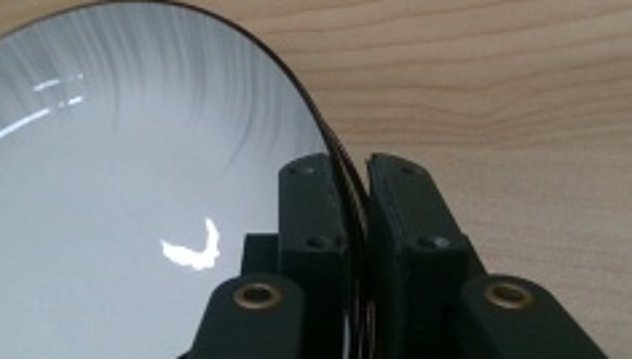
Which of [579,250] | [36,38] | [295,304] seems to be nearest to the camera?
[295,304]

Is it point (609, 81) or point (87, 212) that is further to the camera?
point (87, 212)

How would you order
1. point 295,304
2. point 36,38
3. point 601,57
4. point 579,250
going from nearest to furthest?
point 295,304
point 579,250
point 601,57
point 36,38

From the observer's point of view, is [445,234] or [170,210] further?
[170,210]

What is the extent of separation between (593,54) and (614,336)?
7.3 cm

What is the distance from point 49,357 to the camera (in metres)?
0.163

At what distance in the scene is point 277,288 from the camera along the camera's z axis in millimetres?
72

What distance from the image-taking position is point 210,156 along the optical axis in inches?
6.41

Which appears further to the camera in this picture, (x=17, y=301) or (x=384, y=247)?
(x=17, y=301)

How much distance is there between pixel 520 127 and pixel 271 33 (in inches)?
3.66

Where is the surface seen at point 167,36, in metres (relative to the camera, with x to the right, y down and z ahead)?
(-0.042, -0.041, 0.164)

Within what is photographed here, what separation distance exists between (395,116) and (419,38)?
0.092ft

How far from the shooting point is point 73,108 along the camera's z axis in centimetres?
18.2

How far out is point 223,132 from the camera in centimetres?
16.1

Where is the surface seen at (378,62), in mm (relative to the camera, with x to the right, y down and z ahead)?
(19, -36, 178)

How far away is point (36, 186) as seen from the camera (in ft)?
0.601

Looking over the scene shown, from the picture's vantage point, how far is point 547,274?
13.2cm

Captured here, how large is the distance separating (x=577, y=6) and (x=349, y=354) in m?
0.129

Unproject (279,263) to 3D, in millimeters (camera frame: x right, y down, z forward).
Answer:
(-5, 11, 75)

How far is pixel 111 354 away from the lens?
15.7cm

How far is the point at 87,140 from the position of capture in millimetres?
182

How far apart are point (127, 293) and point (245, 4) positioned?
0.113 metres

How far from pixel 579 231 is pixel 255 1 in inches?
5.44
